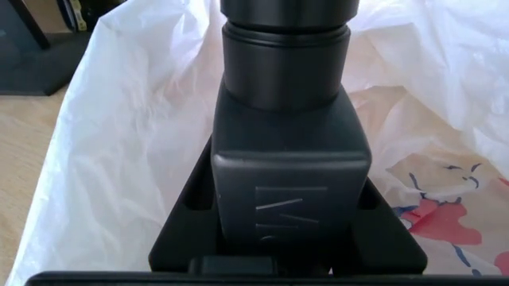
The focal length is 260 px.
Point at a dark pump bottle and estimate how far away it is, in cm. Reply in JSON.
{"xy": [292, 155], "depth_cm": 5.7}
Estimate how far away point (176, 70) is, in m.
0.141
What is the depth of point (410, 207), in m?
0.154
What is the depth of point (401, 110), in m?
0.181
